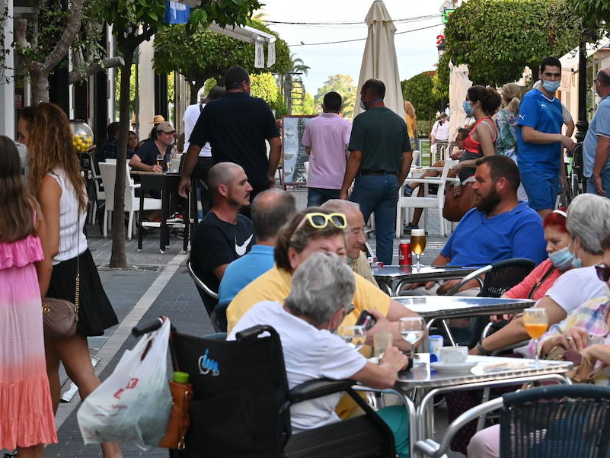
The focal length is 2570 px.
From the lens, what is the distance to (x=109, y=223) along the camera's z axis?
33187 mm

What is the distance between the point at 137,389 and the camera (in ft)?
27.0

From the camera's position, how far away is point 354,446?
841 cm

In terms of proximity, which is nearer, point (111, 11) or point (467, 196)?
point (467, 196)

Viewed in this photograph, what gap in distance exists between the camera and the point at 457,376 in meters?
8.57

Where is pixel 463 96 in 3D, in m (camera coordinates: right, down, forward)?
(4.30, -3.60, 69.95)

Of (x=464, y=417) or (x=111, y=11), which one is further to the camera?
(x=111, y=11)

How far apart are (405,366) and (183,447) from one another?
812 mm

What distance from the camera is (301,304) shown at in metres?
8.38

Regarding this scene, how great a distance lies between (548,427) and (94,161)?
2750cm

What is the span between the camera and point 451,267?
14.2 meters

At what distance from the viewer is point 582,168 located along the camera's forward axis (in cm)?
3361

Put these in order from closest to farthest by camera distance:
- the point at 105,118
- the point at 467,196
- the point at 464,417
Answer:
1. the point at 464,417
2. the point at 467,196
3. the point at 105,118

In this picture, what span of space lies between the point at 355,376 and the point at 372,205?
48.4ft

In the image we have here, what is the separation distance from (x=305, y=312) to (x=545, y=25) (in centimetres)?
5098

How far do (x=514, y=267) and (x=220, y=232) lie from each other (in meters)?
1.54

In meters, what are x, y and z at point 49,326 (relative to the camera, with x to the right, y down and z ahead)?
(-1.20, 0.46, 11.97)

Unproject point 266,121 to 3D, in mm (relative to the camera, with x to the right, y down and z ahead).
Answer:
(-313, -882, 21101)

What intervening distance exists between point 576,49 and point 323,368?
56.2 m

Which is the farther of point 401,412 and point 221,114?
point 221,114

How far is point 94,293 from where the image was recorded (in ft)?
40.9

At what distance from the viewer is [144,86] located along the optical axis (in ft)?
253

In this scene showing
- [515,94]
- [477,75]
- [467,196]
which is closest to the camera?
[467,196]
